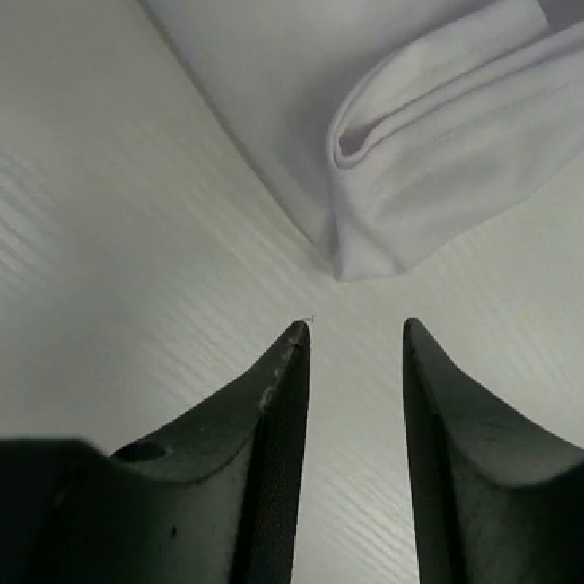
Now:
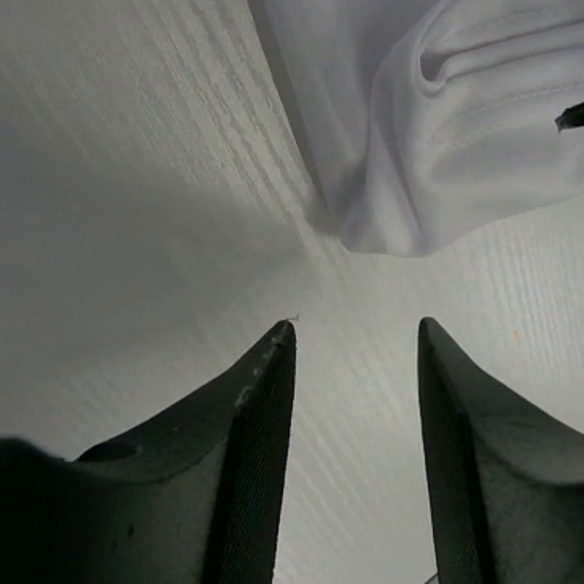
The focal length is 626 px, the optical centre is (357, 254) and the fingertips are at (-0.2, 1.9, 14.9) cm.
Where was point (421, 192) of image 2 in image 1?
[375, 232]
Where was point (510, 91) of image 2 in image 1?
[439, 133]
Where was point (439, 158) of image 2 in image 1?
[384, 202]
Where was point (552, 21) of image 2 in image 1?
[464, 69]
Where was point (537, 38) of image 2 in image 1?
[453, 86]
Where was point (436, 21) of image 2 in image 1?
[352, 104]
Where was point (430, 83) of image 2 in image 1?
[350, 157]
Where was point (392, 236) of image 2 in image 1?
[371, 265]
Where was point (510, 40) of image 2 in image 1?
[430, 94]
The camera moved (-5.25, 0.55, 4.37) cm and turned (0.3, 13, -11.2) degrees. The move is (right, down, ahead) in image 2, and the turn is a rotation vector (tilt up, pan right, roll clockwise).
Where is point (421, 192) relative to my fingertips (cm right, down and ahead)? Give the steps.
Same point in image 1: (375, 232)
Lens distortion: small
Without the rotation = (375, 232) rotated by (-0.3, -13, 11.2) degrees = (236, 225)
Parallax in x = 236 − 421 = -185 px
Pixels from centre = 236 − 357 = -121 px
Depth = (focal length × move right − pixels from centre × move ahead) ÷ parallax = (626 × (-5.25) − (-121) × 4.37) ÷ (-185) = (-3286.5 − (-528.77)) ÷ (-185) = -2757.73 ÷ (-185) = 14.9 cm
Right of the camera = (x − centre x) × depth ÷ focal length = (421 − 357) × 14.9 ÷ 626 = 1.5 cm
Down from the camera = (y − centre y) × depth ÷ focal length = (192 − 254) × 14.9 ÷ 626 = -1.5 cm
Offset = (right, down, depth) − fingertips = (1.5, -1.5, 14.9) − (-0.2, 1.9, 14.9) = (1.7, -3.4, 0.0) cm
Between the fingers? no
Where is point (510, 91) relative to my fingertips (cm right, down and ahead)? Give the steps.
Same point in image 1: (439, 133)
Lens distortion: small
Without the rotation = (439, 133) rotated by (-0.3, -13, 11.2) degrees = (319, 142)
Parallax in x = 319 − 510 = -191 px
Pixels from centre = 319 − 357 = -38 px
Depth = (focal length × move right − pixels from centre × move ahead) ÷ parallax = (626 × (-5.25) − (-38) × 4.37) ÷ (-191) = (-3286.5 − (-166.06)) ÷ (-191) = -3120.44 ÷ (-191) = 16.3 cm
Right of the camera = (x − centre x) × depth ÷ focal length = (510 − 357) × 16.3 ÷ 626 = 4.0 cm
Down from the camera = (y − centre y) × depth ÷ focal length = (91 − 254) × 16.3 ÷ 626 = -4.2 cm
Offset = (right, down, depth) − fingertips = (4.0, -4.2, 16.3) − (-0.2, 1.9, 14.9) = (4.2, -6.1, 1.4) cm
Between the fingers? no
